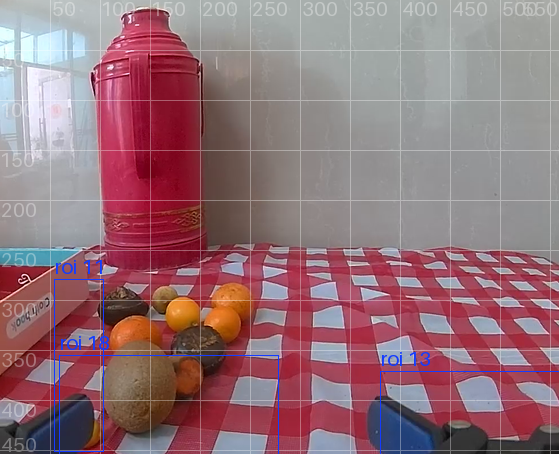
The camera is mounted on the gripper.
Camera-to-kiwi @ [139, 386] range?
It's 8.6 inches away.
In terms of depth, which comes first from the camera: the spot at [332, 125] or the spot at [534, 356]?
The spot at [534, 356] is in front.
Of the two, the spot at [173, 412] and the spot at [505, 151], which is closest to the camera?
The spot at [173, 412] is closer.
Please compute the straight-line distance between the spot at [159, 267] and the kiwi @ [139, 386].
About 13.0 inches apart.
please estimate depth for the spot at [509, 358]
I'd say 12.4 inches.
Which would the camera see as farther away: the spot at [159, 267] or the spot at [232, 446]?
the spot at [159, 267]
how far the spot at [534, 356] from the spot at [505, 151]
Around 16.6 inches.
